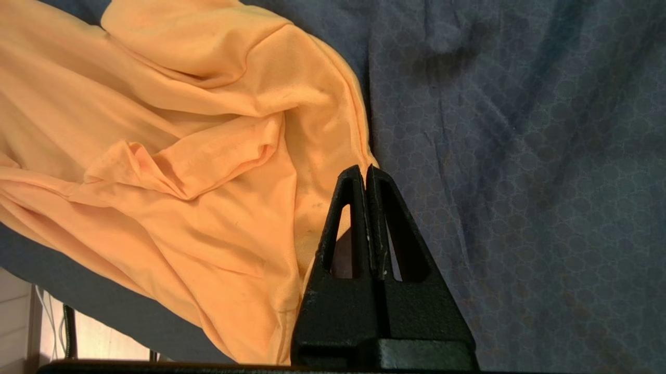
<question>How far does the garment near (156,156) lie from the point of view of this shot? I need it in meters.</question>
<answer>0.225 meters</answer>
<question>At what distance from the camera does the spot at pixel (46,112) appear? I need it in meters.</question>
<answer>0.263 meters</answer>
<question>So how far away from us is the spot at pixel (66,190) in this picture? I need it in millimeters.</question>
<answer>252 millimeters</answer>
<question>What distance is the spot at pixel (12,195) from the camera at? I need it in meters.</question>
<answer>0.266 meters</answer>
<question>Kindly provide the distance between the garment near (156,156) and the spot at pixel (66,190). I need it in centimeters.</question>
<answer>9.2 centimeters</answer>
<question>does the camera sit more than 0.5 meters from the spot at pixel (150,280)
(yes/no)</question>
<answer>no</answer>
